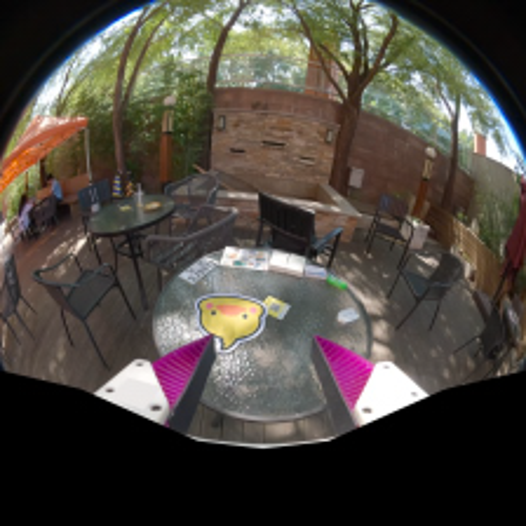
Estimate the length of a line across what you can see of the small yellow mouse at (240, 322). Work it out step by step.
Actual span ≈ 20.6 cm
Edge pixels: (200, 322), (264, 322)
Span in the image = 264 - 200 = 64 px
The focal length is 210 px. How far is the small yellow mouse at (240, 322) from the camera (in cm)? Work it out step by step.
Distance = focal length × actual span / span in the image = 210 × 20.6 / 64 = 67.6 cm
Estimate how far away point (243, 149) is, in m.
3.82
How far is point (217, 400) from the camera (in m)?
0.42
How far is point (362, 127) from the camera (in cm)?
347.9
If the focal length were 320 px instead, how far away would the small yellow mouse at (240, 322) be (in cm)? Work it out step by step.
Distance = focal length × actual span / span in the image = 320 × 20.6 / 64 = 103.0 cm
